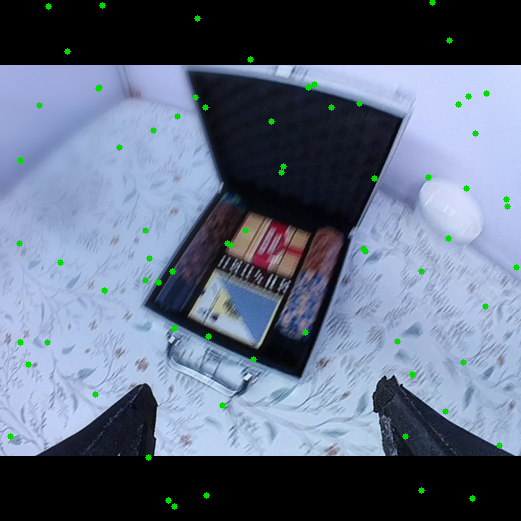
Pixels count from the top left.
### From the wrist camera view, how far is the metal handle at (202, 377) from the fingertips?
227 mm

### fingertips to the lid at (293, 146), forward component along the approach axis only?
223 mm

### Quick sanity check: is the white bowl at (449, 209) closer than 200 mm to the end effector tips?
nope

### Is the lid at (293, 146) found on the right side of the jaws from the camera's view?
yep

